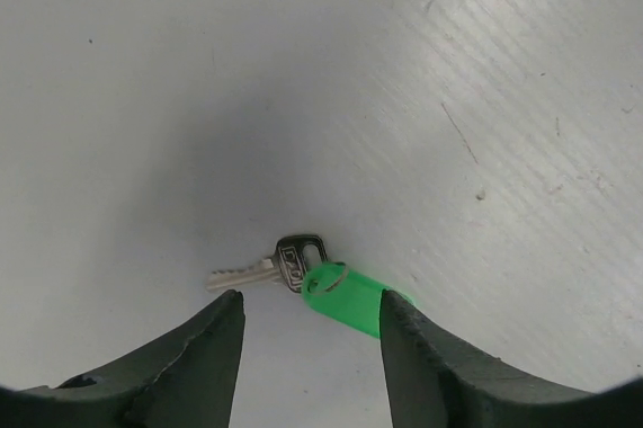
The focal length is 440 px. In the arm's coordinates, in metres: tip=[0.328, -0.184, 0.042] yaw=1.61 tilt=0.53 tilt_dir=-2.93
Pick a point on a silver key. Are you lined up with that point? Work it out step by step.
Silver key: pixel (286, 268)
Where the gripper would land: (320, 271)
Gap right in the image ≈ -0.014 m
Gap up in the image ≈ 0.001 m
Image right, in the arm's axes = (cos(yaw), sin(yaw)) = (cos(1.61), sin(1.61)) = (-0.039, 0.999)
Image up, in the arm's axes = (-sin(yaw), cos(yaw)) = (-0.999, -0.039)
Move = gap right * image right + gap up * image up = -0.014 * (-0.039, 0.999) + 0.001 * (-0.999, -0.039) = (0.000, -0.014) m
Goal = tip + move = (0.328, -0.184) + (0.000, -0.014) = (0.328, -0.198) m
Length of the move = sqrt(0.000^2 + (-0.014)^2) = 0.014 m
Lined up (within 0.02 m)? 0.014 < 0.02, so yes
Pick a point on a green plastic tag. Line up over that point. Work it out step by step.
Green plastic tag: pixel (337, 291)
Where the gripper would land: (320, 271)
Gap right in the image ≈ 0.007 m
Gap up in the image ≈ -0.008 m
Image right, in the arm's axes = (cos(yaw), sin(yaw)) = (cos(1.61), sin(1.61)) = (-0.039, 0.999)
Image up, in the arm's axes = (-sin(yaw), cos(yaw)) = (-0.999, -0.039)
Move = gap right * image right + gap up * image up = 0.007 * (-0.039, 0.999) + (-0.008) * (-0.999, -0.039) = (0.008, 0.007) m
Goal = tip + move = (0.328, -0.184) + (0.008, 0.007) = (0.336, -0.177) m
Length of the move = sqrt(0.008^2 + 0.007^2) = 0.011 m
Lined up before the move (within 0.02 m)? 0.011 < 0.02, so yes
